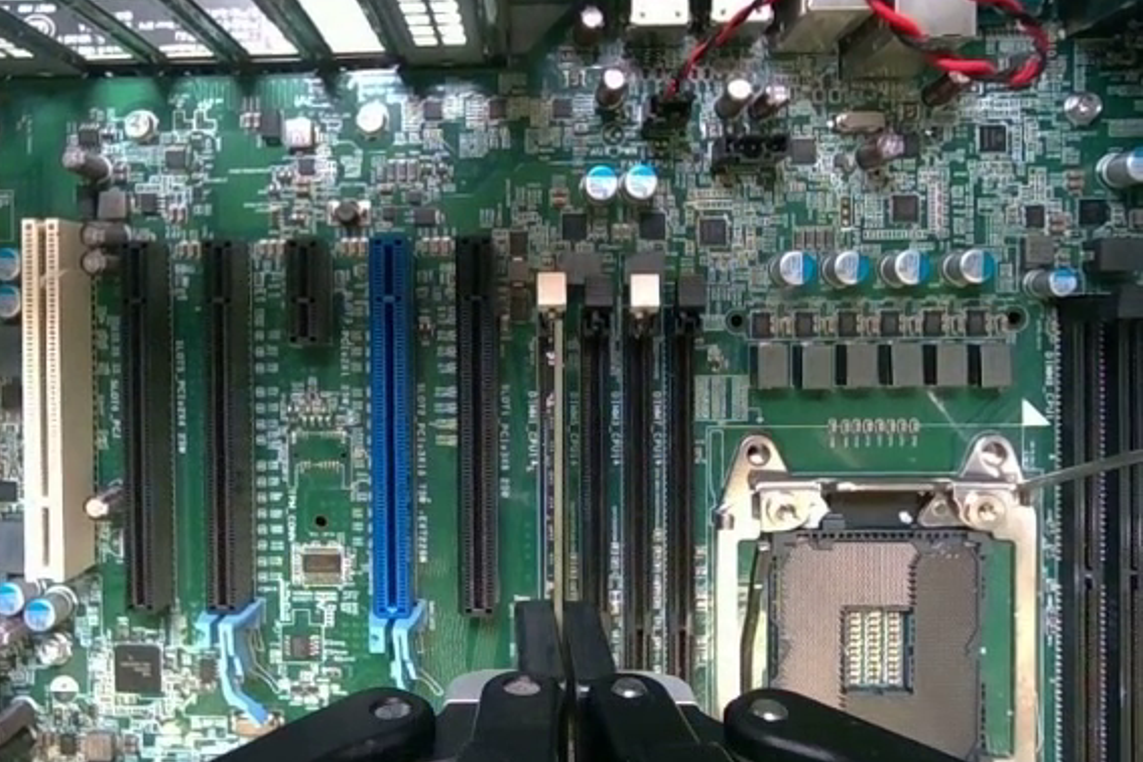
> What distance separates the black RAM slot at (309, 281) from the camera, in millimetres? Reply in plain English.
Estimated at 192 millimetres.
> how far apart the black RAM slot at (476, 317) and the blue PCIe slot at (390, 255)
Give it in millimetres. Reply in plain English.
Somewhere around 26 millimetres.
